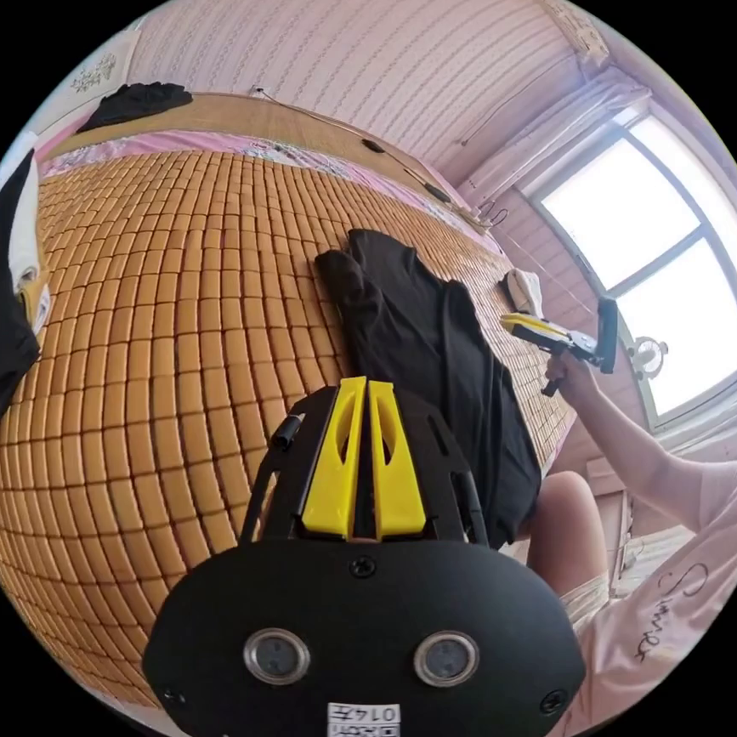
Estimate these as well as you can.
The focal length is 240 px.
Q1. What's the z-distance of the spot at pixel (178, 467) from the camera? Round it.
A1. 15 centimeters

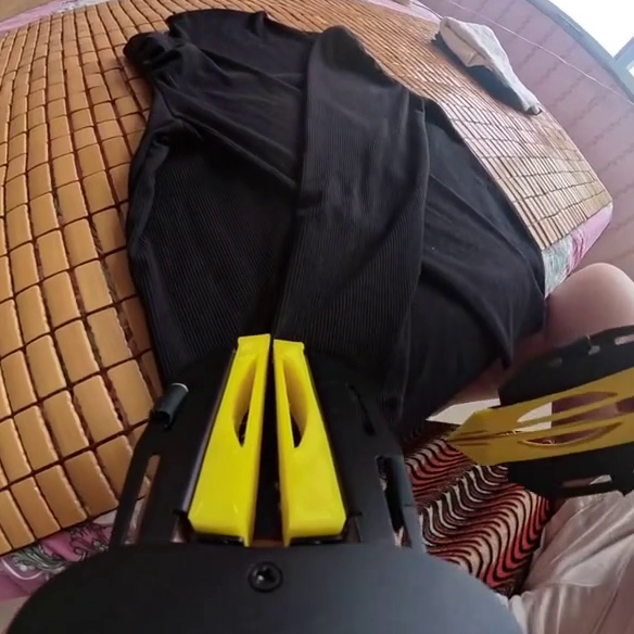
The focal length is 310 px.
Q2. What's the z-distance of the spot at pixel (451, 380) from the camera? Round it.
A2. 28 centimeters

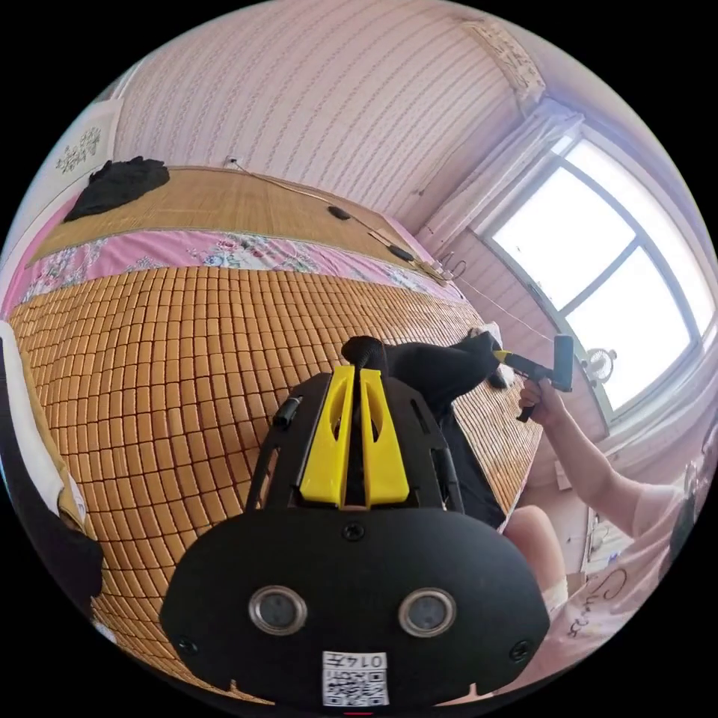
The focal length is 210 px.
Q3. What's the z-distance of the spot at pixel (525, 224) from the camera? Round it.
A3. 140 centimeters

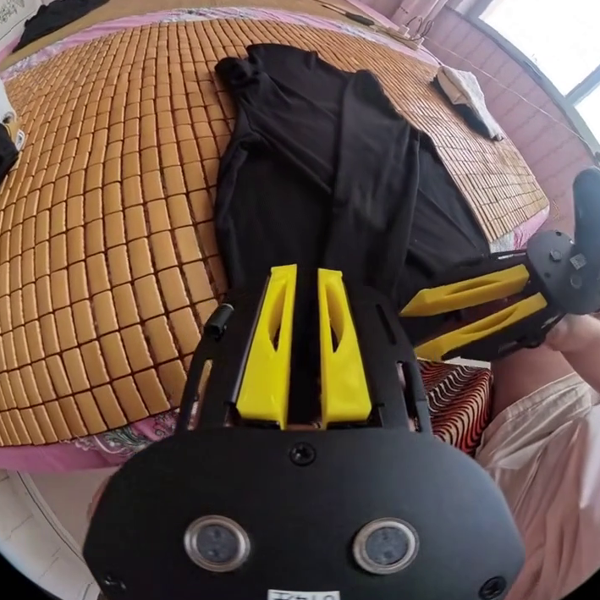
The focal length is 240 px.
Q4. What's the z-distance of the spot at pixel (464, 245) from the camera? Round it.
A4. 34 centimeters

